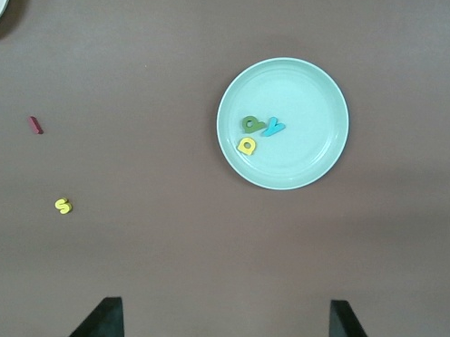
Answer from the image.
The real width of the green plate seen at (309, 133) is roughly 8 inches.
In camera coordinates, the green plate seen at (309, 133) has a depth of 22 inches.
